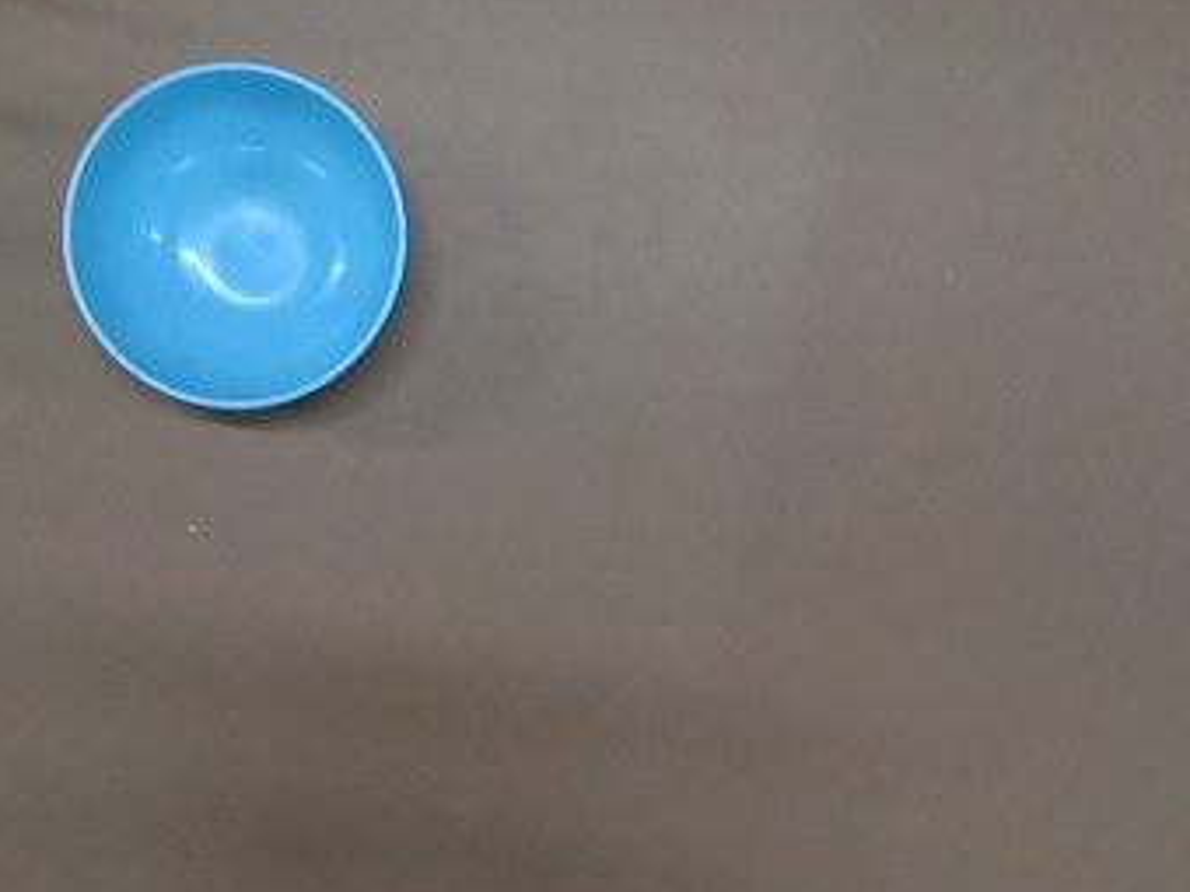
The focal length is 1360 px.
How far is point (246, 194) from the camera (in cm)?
56.2
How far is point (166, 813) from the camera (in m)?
0.599
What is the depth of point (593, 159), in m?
0.576
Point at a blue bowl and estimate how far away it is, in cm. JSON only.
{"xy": [232, 204], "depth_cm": 56.2}
